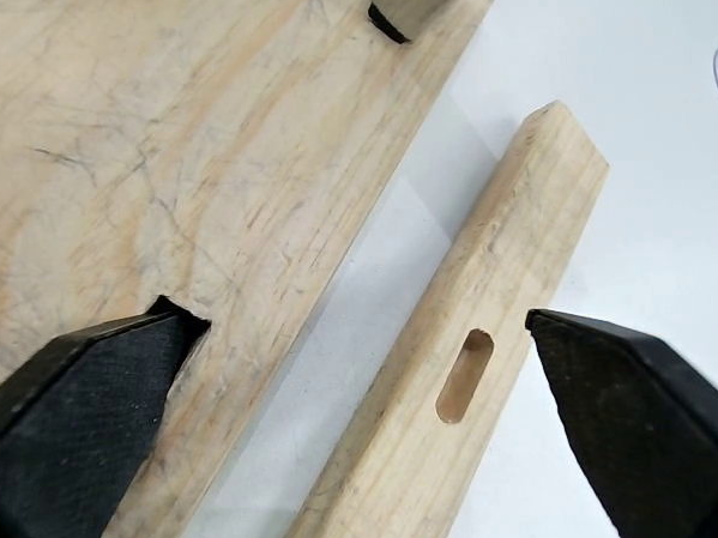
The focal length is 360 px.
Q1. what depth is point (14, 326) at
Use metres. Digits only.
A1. 0.087

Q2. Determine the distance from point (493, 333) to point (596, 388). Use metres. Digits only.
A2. 0.050

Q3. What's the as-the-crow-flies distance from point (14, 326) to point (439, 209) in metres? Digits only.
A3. 0.133

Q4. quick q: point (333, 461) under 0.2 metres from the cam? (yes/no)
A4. Yes

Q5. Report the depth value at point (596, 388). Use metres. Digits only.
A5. 0.068

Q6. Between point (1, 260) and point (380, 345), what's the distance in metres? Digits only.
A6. 0.106

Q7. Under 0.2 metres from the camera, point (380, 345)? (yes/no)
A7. Yes

